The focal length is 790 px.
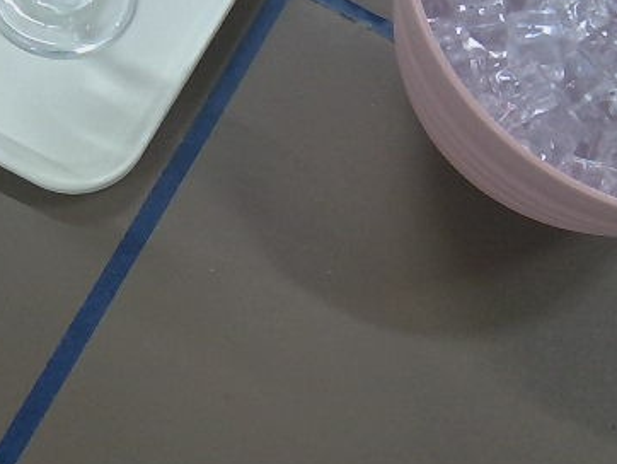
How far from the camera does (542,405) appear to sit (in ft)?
1.171

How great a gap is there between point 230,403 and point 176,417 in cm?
2.3

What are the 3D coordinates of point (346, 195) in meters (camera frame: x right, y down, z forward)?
(0.018, -0.017, 0.371)

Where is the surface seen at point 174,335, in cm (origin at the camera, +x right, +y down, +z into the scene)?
(-5.7, 4.4, 33.4)

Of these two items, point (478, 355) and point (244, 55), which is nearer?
point (478, 355)

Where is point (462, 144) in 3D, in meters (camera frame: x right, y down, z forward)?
(0.059, -0.034, 0.313)

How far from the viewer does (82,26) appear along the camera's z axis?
1.210 feet

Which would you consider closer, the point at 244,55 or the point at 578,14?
the point at 578,14

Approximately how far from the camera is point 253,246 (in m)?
0.354

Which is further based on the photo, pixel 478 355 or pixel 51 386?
pixel 478 355

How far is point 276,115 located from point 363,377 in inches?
5.07

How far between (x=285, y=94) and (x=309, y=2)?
54mm

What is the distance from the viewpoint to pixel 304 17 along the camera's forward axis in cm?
39.7

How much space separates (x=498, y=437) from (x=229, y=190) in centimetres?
16.1

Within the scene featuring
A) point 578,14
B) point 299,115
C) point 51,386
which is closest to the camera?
point 51,386

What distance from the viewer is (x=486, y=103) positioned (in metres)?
0.317

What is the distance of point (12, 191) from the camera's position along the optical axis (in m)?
0.340

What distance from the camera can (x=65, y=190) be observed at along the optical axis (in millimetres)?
336

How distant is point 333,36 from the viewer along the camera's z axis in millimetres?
397

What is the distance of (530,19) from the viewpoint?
337 mm

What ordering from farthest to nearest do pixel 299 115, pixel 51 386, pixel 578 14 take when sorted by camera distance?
pixel 299 115 > pixel 578 14 > pixel 51 386

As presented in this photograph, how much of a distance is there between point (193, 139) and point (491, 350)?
0.166 metres
